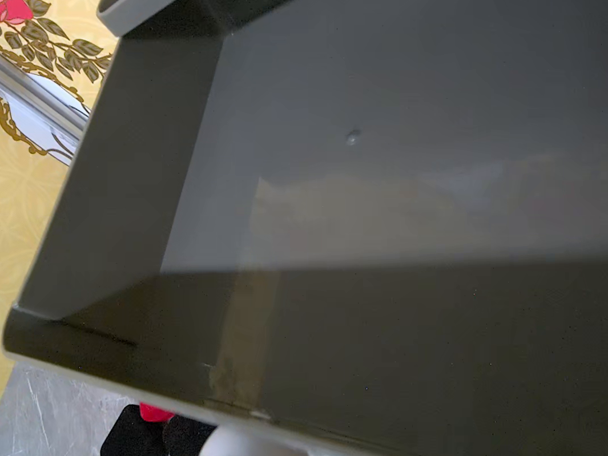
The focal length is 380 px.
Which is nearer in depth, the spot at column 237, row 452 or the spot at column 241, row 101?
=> The spot at column 237, row 452.
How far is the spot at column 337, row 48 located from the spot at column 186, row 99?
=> About 7.5 centimetres.
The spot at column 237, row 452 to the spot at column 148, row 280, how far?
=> About 10.2 centimetres.
